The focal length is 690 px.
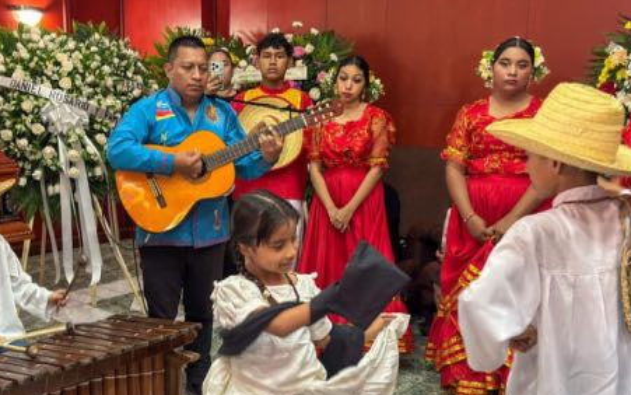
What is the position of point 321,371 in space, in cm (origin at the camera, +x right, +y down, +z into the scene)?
(2, 49, 192)

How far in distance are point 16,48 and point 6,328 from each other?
2018 millimetres

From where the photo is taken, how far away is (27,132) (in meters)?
3.97

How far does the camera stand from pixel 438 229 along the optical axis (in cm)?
491

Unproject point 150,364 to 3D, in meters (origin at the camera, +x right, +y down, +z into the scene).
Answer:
(-0.61, 0.62, 2.51)

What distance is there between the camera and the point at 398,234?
517 centimetres

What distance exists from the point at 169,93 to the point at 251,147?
18.7 inches

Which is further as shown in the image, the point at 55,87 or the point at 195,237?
the point at 55,87

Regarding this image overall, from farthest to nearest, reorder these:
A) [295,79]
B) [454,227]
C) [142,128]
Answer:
[295,79]
[454,227]
[142,128]

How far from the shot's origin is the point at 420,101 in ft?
18.0

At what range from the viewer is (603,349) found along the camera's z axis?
170cm

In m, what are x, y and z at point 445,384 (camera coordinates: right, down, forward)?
(0.69, 1.00, 3.70)

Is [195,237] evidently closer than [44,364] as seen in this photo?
No

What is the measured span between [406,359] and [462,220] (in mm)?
1020

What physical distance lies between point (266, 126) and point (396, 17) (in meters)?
2.64

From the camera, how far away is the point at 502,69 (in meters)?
3.57

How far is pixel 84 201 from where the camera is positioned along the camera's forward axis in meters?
3.99

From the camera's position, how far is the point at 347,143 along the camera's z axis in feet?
13.4

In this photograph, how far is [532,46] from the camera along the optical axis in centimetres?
368

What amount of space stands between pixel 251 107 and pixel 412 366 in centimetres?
189

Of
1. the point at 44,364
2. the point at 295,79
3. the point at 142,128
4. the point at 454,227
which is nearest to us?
the point at 44,364

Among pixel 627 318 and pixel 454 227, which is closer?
pixel 627 318

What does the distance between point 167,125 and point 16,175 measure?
3.99 ft
